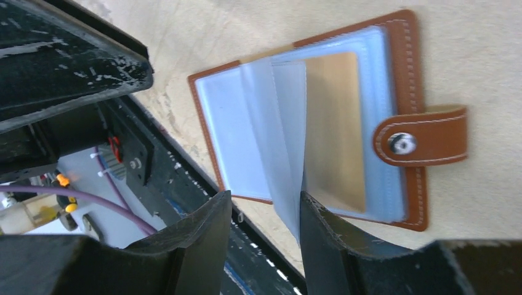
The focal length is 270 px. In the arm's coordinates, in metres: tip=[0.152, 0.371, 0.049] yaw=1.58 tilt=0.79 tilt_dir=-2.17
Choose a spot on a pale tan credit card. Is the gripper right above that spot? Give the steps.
Pale tan credit card: pixel (334, 163)
Spot straight below the gripper: (285, 183)
Gap right in the image ≈ 0.026 m
Gap up in the image ≈ 0.019 m
Image right, in the arm's axes = (cos(yaw), sin(yaw)) = (cos(1.58), sin(1.58)) = (-0.009, 1.000)
Image up, in the arm's axes = (-sin(yaw), cos(yaw)) = (-1.000, -0.009)
Move = gap right · image right + gap up · image up = 0.026 · (-0.009, 1.000) + 0.019 · (-1.000, -0.009) = (-0.019, 0.026) m
Goal = tip + move = (0.152, 0.371) + (-0.019, 0.026) = (0.133, 0.397) m
Length of the move = √((-0.019)² + 0.026²) = 0.032 m
Lined up (within 0.02 m)? 0.032 ≥ 0.02, so no
